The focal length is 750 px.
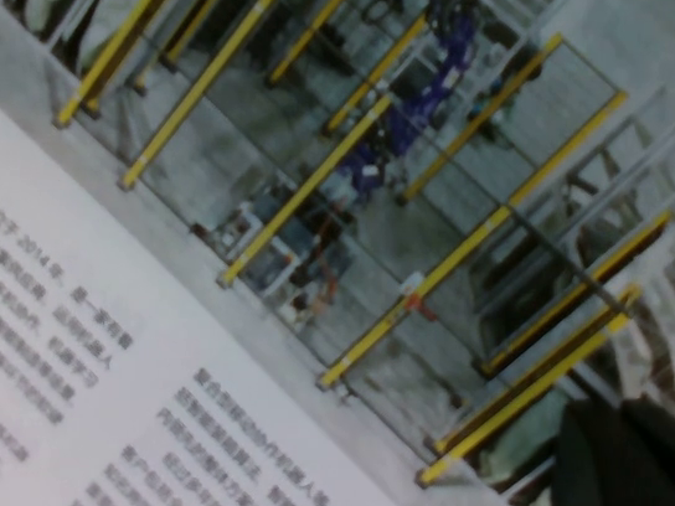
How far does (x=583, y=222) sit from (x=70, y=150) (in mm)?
90

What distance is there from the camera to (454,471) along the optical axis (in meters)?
0.128

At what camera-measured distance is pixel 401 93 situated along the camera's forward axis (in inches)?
4.96

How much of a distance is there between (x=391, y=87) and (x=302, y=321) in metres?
0.043

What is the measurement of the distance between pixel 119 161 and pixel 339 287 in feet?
0.149

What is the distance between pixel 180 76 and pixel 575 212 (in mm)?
71

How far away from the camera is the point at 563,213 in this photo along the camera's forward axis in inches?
4.84

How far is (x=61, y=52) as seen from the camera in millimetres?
134

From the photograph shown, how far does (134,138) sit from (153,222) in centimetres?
1.5

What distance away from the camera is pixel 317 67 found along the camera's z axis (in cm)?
12.8

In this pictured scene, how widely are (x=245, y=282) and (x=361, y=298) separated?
21 millimetres

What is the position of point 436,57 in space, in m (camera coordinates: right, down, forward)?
(0.016, -0.032, 0.125)

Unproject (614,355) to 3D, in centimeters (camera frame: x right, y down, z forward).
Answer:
(4.4, 1.6, 12.3)

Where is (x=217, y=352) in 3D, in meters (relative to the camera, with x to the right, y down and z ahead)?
(-0.021, 0.018, 0.134)

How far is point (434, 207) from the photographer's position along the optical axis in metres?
0.126

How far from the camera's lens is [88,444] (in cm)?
13.9

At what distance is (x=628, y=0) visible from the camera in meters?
0.120

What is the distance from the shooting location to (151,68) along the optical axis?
0.132 meters
